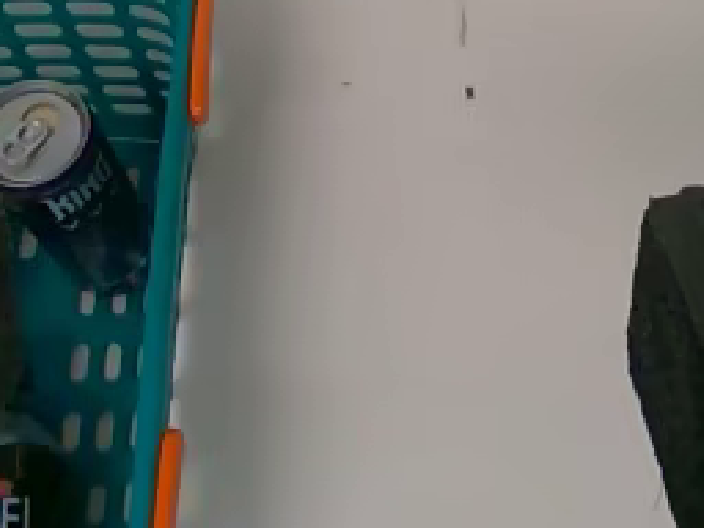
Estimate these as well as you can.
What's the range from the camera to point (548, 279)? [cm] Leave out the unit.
46.4
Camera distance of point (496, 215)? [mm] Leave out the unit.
475
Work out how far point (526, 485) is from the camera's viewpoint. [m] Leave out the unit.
0.436
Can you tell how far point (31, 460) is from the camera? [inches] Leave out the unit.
21.1
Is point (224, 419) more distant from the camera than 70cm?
no
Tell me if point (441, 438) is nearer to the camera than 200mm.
no
